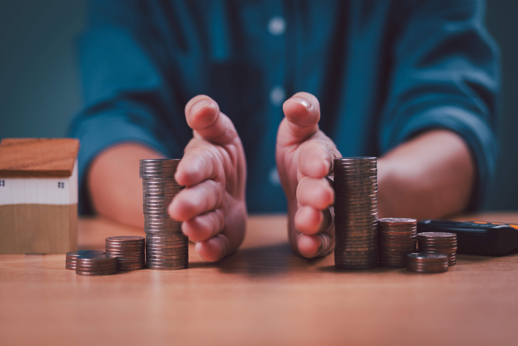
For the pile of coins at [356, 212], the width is 0.9 in.
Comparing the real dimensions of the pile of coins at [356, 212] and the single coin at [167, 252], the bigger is the pile of coins.
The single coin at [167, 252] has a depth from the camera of 14.3 in.
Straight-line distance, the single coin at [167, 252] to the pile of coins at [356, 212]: 4.3 in.
